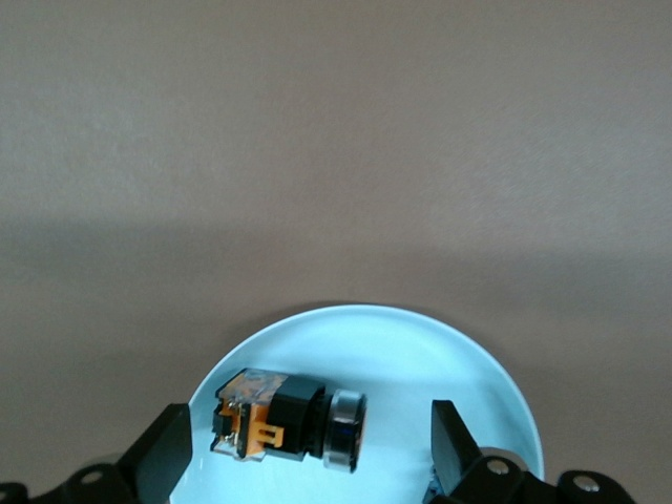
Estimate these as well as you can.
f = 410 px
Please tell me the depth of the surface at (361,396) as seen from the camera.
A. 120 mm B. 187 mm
B. 187 mm
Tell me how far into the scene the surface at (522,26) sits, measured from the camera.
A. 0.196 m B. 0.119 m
A. 0.196 m
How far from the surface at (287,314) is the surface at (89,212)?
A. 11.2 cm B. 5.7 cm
A. 11.2 cm
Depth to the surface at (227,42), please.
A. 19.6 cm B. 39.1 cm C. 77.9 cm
A. 19.6 cm
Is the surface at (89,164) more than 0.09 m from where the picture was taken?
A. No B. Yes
B. Yes
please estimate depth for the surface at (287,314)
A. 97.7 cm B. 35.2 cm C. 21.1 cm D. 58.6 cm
C. 21.1 cm
